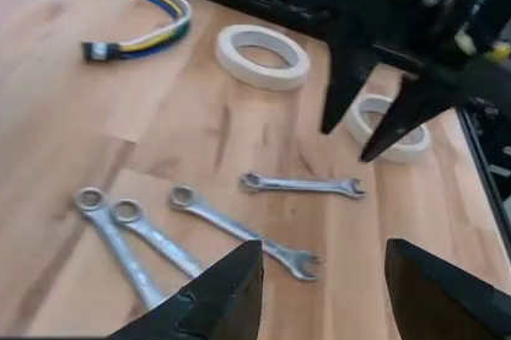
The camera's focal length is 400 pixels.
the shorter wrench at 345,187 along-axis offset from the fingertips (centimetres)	25.8
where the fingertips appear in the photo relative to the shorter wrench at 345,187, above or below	below
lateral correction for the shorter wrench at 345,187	right
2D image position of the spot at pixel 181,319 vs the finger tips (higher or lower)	lower
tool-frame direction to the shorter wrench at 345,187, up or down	down
